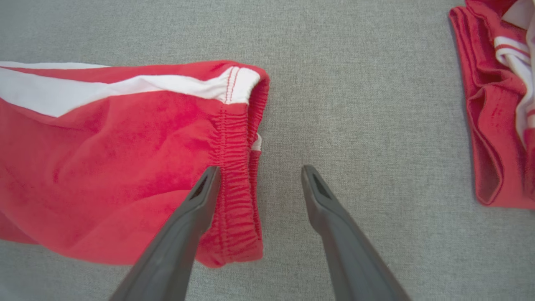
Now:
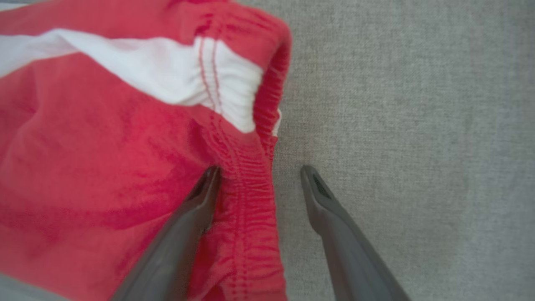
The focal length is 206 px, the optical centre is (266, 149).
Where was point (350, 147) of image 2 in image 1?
[310, 159]
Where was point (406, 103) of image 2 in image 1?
[344, 131]
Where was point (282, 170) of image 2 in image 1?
[265, 175]
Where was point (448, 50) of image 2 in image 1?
[369, 99]
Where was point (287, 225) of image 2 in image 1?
[268, 216]
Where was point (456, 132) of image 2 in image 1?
[379, 149]
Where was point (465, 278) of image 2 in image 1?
[405, 260]
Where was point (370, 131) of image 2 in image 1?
[323, 148]
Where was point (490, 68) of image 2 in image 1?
[397, 109]
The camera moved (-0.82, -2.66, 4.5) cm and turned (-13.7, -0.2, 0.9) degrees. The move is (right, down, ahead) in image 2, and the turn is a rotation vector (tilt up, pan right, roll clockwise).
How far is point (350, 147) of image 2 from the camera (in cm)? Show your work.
In image 1: (310, 159)
Lens distortion: small
Corrected for the turn = (310, 159) rotated by (13.7, 0.2, -0.9) degrees = (311, 109)
Parallax in x = 311 − 350 = -39 px
Pixels from centre = 311 − 266 = 45 px
Depth = (focal length × move right − pixels from centre × move ahead) ÷ parallax = (206 × (-0.82) − 45 × 4.5) ÷ (-39) = (-168.92 − 202.5) ÷ (-39) = -371.42 ÷ (-39) = 9.5 cm
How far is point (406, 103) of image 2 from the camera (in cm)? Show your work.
In image 1: (344, 131)
Lens distortion: small
Corrected for the turn = (344, 131) rotated by (13.7, 0.2, -0.9) degrees = (348, 78)
Parallax in x = 348 − 406 = -58 px
Pixels from centre = 348 − 266 = 82 px
Depth = (focal length × move right − pixels from centre × move ahead) ÷ parallax = (206 × (-0.82) − 82 × 4.5) ÷ (-58) = (-168.92 − 369) ÷ (-58) = -537.92 ÷ (-58) = 9.3 cm
